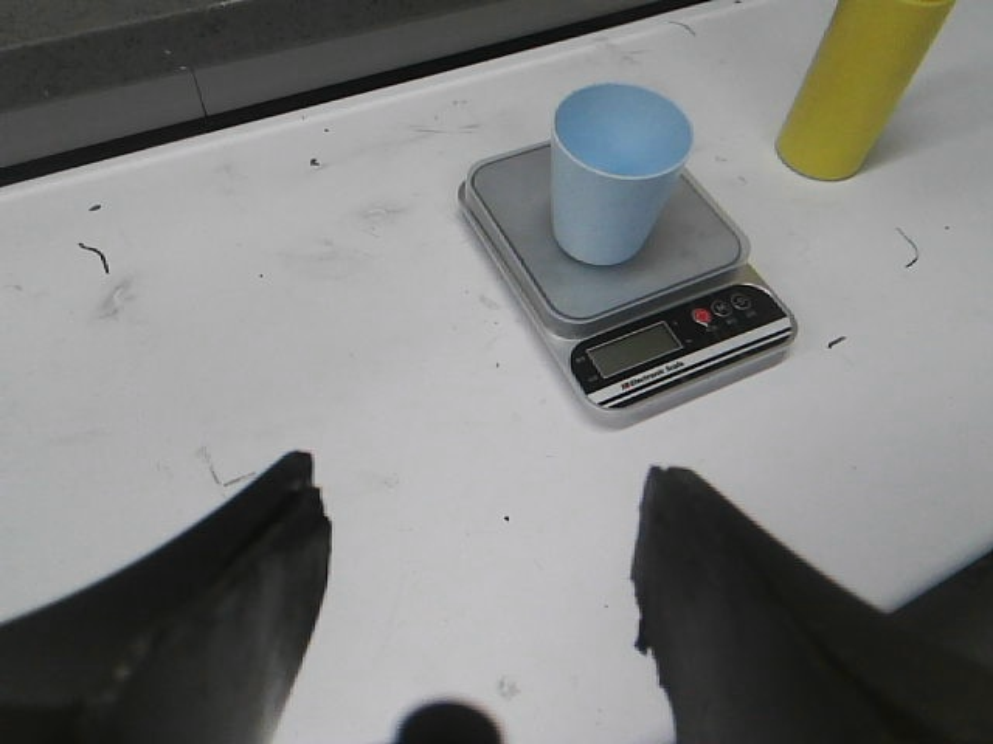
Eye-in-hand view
Operator: I'm curious how long the cup @ [622, 138] is. Answer in centimetres. Digits only.
Robot: 9.9
Operator: distance camera the scale
Answer in centimetres. Digits only.
Robot: 44.8
Operator: Any idea how wide the cup @ [622, 138] is, in centimetres? Digits only.
Robot: 6.7
Operator: Let me know the depth of the cup @ [622, 138]. Answer in centimetres. Digits only.
Robot: 44.4
